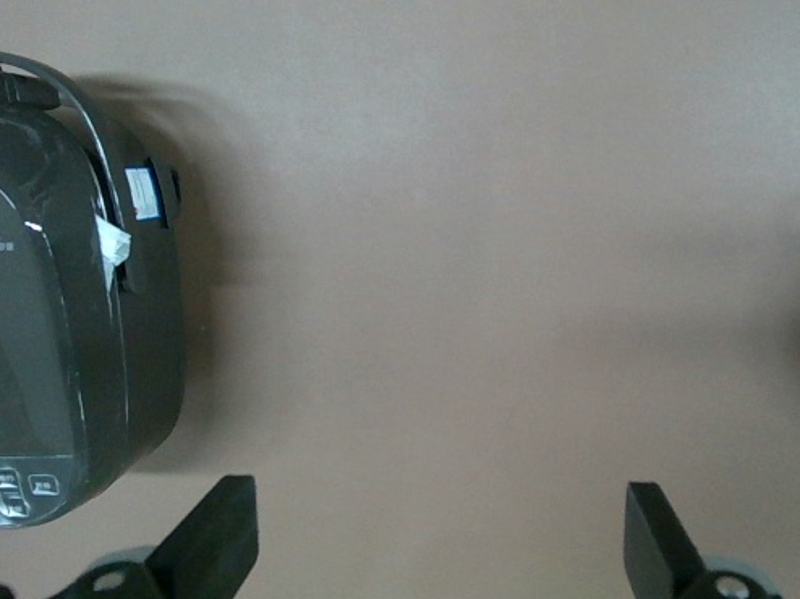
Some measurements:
* **sideways alignment to the large black rice cooker at column 57, row 321:** Left: 30.9 cm
* **jaw tips to the large black rice cooker at column 57, row 321 forward along the tool axis:** 30.4 cm
* **the large black rice cooker at column 57, row 321 height off gripper centerline, wrist view:** Up: 0.4 cm
